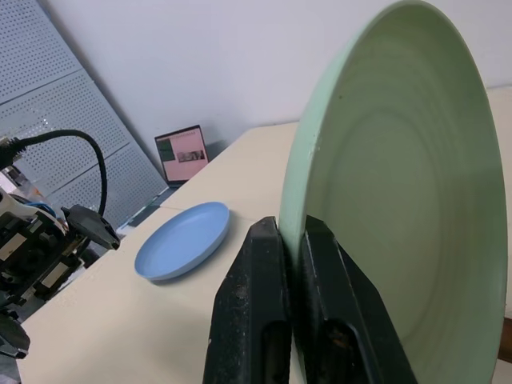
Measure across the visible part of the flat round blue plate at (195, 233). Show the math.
Actual span ≈ 18.5 cm
Opposite edges: (140, 275), (228, 209)
Apparent span = √((228 - 140)² + (275 - 209)²) = 110 px
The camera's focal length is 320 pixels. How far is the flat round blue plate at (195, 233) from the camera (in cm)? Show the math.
Distance from the camera = focal length · actual span / apparent span = 320 · 18.5 / 110 = 53.8 cm
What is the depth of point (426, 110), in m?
0.16
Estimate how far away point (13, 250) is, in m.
0.21
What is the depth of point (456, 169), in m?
0.18
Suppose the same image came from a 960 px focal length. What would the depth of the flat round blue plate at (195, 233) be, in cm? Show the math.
Distance from the camera = focal length · actual span / apparent span = 960 · 18.5 / 110 = 161.5 cm
